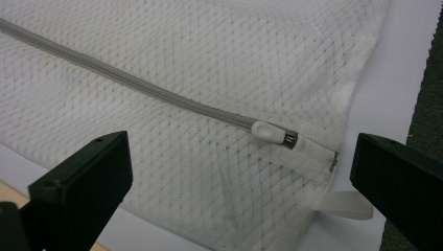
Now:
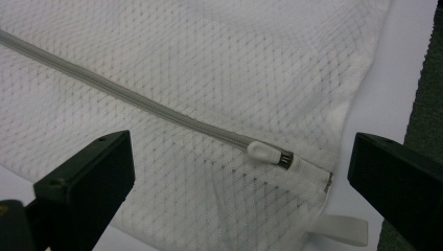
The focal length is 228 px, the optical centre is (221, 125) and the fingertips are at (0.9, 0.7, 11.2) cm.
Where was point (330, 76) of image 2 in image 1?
[334, 57]
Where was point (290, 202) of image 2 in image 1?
[296, 181]
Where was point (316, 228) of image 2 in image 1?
[321, 206]
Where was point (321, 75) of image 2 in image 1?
[325, 56]
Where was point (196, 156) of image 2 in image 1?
[201, 138]
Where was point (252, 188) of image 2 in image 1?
[256, 168]
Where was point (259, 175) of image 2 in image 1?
[264, 155]
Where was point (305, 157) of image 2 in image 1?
[310, 136]
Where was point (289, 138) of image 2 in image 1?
[294, 118]
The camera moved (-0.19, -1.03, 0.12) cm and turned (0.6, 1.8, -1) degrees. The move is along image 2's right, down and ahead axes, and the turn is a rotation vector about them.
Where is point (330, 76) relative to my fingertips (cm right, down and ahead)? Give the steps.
Match in image 1: (334, 57)
Lens distortion: small
With the camera's turn undone = (334, 57) rotated by (-0.6, -1.8, 1) degrees = (326, 62)
Parallax in y = 62 - 76 = -14 px
Pixels from centre = 62 - 125 = -63 px
Depth = (focal length × move down - pixels from centre × move ahead) / parallax = (228 × (-1.03) - (-63) × 0.12) / (-14) = (-234.84 - (-7.56)) / (-14) = -227.28 / (-14) = 16.2 cm
Right of the camera = (x - centre x) × depth / focal length = (330 - 221) × 16.2 / 228 = 7.7 cm
Down from the camera = (y - centre y) × depth / focal length = (76 - 125) × 16.2 / 228 = -3.5 cm
Offset = (right, down, depth) - fingertips = (7.7, -3.5, 16.2) - (0.9, 0.7, 11.2) = (6.8, -4.2, 5.0) cm
Between the fingers? no
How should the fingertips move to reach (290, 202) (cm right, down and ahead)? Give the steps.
Match in image 1: (296, 181)
Lens distortion: small
With the camera's turn undone = (296, 181) rotated by (-0.6, -1.8, 1) degrees = (287, 184)
Parallax in y = 184 - 202 = -18 px
Pixels from centre = 184 - 125 = 59 px
Depth = (focal length × move down - pixels from centre × move ahead) / parallax = (228 × (-1.03) - 59 × 0.12) / (-18) = (-234.84 - 7.08) / (-18) = -241.92 / (-18) = 13.4 cm
Right of the camera = (x - centre x) × depth / focal length = (290 - 221) × 13.4 / 228 = 4.1 cm
Down from the camera = (y - centre y) × depth / focal length = (202 - 125) × 13.4 / 228 = 4.5 cm
Offset = (right, down, depth) - fingertips = (4.1, 4.5, 13.4) - (0.9, 0.7, 11.2) = (3.2, 3.8, 2.2) cm
Between the fingers? no
